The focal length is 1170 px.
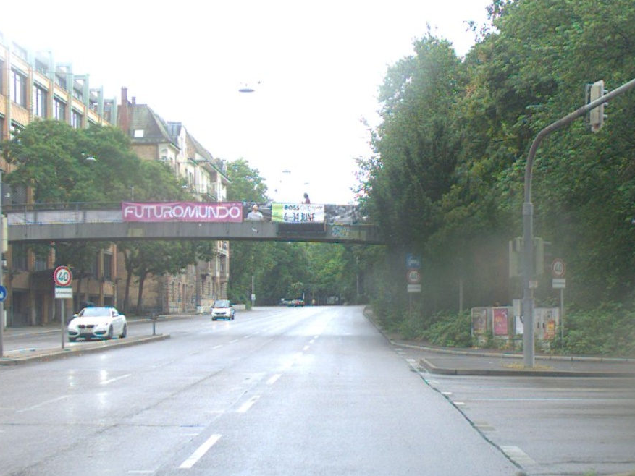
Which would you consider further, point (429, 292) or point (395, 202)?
point (395, 202)

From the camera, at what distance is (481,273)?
46.2 m

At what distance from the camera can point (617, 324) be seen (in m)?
38.0

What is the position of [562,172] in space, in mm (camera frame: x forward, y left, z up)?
(41813, -8827, 2246)

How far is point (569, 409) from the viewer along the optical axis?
17862 millimetres

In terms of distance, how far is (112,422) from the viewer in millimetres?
15768

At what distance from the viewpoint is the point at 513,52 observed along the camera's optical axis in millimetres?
53214

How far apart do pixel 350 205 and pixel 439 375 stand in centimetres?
3478

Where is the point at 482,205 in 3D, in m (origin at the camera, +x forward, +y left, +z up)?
(51.05, -7.25, 1.38)

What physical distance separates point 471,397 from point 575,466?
8.42 meters

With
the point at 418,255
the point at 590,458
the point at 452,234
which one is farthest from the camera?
the point at 418,255

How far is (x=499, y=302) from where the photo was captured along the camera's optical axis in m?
46.9

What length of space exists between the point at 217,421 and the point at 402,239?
34.0 metres

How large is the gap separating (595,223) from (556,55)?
8.02 metres

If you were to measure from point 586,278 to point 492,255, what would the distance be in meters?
4.76

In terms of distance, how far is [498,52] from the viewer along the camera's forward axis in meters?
54.5

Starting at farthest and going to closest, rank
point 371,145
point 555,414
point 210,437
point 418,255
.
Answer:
point 371,145, point 418,255, point 555,414, point 210,437

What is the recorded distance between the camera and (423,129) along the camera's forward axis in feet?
182

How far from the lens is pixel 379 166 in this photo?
2234 inches

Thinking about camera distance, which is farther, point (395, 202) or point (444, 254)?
point (395, 202)

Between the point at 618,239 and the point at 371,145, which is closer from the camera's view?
the point at 618,239

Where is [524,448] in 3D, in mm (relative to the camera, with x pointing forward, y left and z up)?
(12792, -2300, -2226)

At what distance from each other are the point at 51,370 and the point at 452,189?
79.7 feet
